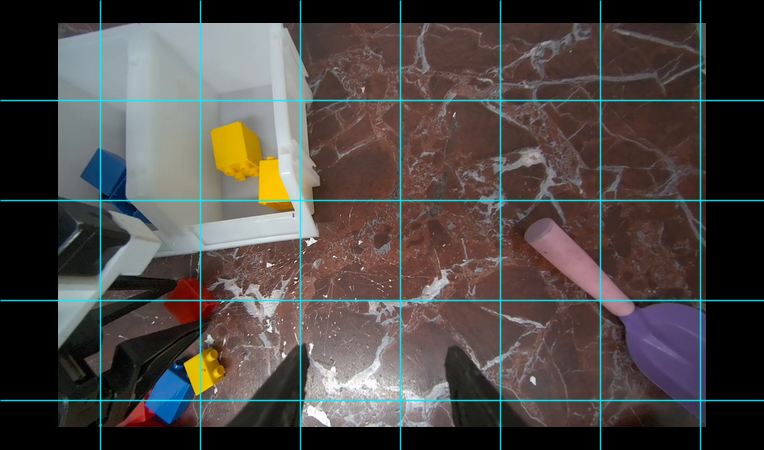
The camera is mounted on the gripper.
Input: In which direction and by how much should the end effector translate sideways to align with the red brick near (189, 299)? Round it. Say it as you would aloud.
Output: left eighteen centimetres
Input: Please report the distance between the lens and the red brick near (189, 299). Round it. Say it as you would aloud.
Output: twenty-three centimetres
